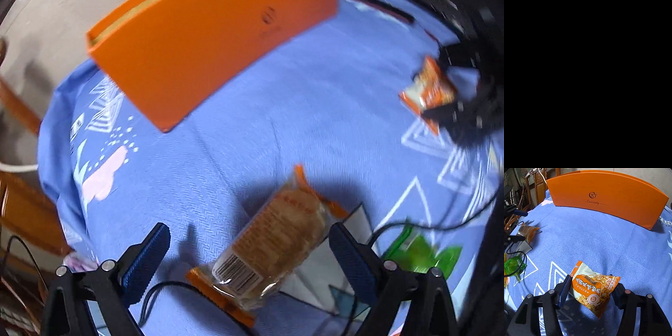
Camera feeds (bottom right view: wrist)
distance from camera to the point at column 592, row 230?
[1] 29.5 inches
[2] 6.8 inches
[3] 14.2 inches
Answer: 2
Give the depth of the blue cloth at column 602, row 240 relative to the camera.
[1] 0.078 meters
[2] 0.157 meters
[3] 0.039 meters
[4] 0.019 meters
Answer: 2
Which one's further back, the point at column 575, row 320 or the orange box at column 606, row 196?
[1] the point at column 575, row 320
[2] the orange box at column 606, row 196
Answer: 2
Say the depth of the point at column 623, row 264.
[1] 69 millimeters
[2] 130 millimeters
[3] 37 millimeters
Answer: 2
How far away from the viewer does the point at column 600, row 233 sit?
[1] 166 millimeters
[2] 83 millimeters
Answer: 1
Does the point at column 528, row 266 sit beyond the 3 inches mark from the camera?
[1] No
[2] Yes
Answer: 2
